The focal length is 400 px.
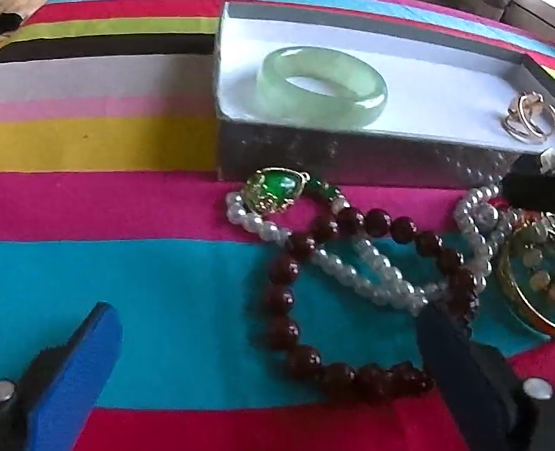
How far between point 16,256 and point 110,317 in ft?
0.21

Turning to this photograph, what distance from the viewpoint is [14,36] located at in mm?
276

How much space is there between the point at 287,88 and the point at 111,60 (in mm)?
137

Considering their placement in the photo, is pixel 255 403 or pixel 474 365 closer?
pixel 474 365

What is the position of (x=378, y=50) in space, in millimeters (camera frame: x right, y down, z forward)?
(83, -143, 303)

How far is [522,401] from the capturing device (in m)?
0.07

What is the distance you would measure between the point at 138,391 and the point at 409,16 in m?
0.48

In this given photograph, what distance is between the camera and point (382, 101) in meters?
0.21

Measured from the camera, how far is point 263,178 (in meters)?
0.17

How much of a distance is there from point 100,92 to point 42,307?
14.8cm

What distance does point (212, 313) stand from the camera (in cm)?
13.5

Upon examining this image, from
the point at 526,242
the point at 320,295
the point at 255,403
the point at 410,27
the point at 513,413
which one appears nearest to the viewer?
the point at 513,413

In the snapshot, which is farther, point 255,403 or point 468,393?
point 255,403

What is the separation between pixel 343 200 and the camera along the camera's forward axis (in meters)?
0.17

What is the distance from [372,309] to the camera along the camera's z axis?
14.4 centimetres

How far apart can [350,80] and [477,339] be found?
0.17 m

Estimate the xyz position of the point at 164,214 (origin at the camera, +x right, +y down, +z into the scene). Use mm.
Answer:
(-46, -4, 162)

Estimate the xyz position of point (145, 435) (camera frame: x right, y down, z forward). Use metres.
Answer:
(-0.038, 0.062, 0.103)

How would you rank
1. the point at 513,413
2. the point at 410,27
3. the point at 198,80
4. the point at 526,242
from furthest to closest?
1. the point at 410,27
2. the point at 198,80
3. the point at 526,242
4. the point at 513,413

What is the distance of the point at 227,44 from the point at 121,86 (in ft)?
0.29

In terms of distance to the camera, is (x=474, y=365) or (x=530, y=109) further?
(x=530, y=109)

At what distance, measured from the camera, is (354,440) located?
11.0 centimetres

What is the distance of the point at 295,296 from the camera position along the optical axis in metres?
0.14
